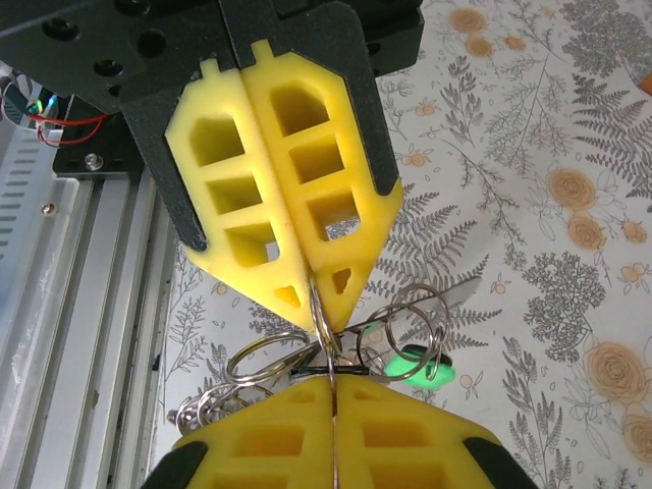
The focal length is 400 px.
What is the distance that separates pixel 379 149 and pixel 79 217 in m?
0.305

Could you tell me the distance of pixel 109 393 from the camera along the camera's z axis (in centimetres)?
26.1

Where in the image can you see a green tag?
(408, 366)

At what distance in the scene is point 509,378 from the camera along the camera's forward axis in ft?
0.870

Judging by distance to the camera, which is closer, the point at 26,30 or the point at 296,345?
the point at 26,30

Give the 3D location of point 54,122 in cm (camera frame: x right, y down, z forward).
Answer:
(-22.3, -9.9, 32.0)

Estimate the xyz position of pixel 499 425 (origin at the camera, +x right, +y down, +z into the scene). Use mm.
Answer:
(109, 116, 253)

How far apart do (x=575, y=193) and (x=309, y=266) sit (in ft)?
1.048

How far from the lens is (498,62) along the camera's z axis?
39.2 cm

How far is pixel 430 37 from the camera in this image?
405 mm

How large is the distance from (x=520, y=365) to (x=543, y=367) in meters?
0.016

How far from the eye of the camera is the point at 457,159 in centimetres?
34.1

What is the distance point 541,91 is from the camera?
0.376 metres

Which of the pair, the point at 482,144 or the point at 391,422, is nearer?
the point at 391,422

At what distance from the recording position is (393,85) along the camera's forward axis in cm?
37.6

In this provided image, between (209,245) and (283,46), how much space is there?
0.045m

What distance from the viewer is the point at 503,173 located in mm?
335

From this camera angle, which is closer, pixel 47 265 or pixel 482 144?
pixel 47 265
